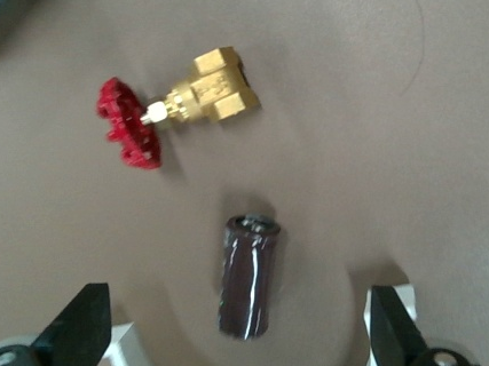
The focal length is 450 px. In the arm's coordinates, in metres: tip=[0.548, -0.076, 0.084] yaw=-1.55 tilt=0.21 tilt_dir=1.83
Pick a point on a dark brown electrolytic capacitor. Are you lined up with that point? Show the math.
Dark brown electrolytic capacitor: at (250, 237)
Spot straight below the gripper: (279, 235)
Gap right in the image ≈ -0.014 m
Gap up in the image ≈ 0.002 m
Image right, in the arm's axes = (cos(yaw), sin(yaw)) = (cos(-1.55), sin(-1.55)) = (0.021, -1.000)
Image up, in the arm's axes = (-sin(yaw), cos(yaw)) = (1.000, 0.021)
Move = gap right × image right + gap up × image up = -0.014 × (0.021, -1.000) + 0.002 × (1.000, 0.021) = (0.002, 0.014) m
New position = tip + move = (0.548, -0.076) + (0.002, 0.014) = (0.550, -0.062) m
Distance to move = √(0.002² + 0.014²) = 0.014 m
Lined up (within 0.02 m)? 0.014 < 0.02, so yes
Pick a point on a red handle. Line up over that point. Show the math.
Red handle: at (118, 105)
Spot straight below the gripper: (279, 235)
Gap right in the image ≈ -0.074 m
Gap up in the image ≈ 0.074 m
Image right, in the arm's axes = (cos(yaw), sin(yaw)) = (cos(-1.55), sin(-1.55)) = (0.021, -1.000)
Image up, in the arm's axes = (-sin(yaw), cos(yaw)) = (1.000, 0.021)
Move = gap right × image right + gap up × image up = -0.074 × (0.021, -1.000) + 0.074 × (1.000, 0.021) = (0.072, 0.076) m
New position = tip + move = (0.548, -0.076) + (0.072, 0.076) = (0.620, 0.000) m
Distance to move = √(0.072² + 0.076²) = 0.105 m
Lined up before the move (within 0.02 m)? 0.105 ≥ 0.02, so no
